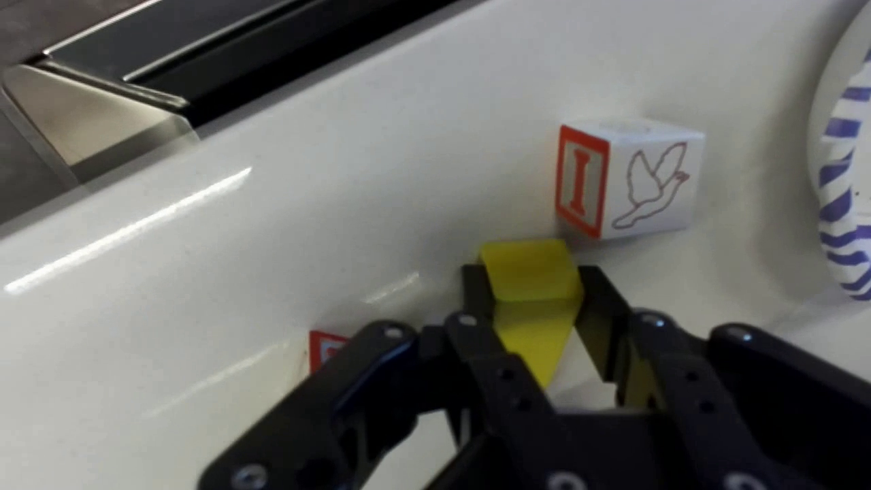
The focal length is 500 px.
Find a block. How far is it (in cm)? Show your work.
Pixel: (630, 158)
Edge pixels: (557, 174), (698, 183)
Apparent span = √((698 − 557)² + (183 − 174)²) = 141 px
Real span ≈ 4.1 cm
Depth = focal length × real span / apparent span = 500 × 4.1 / 141 = 14.5 cm
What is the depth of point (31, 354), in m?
0.15
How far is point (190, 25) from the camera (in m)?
0.16
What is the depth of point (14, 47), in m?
0.15
